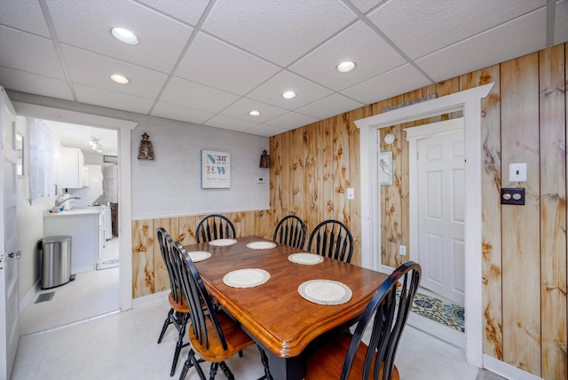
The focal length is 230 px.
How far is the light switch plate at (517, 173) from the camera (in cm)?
161.9
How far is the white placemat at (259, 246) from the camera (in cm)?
236.7
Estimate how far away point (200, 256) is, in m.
2.02
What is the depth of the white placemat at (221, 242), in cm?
247.9
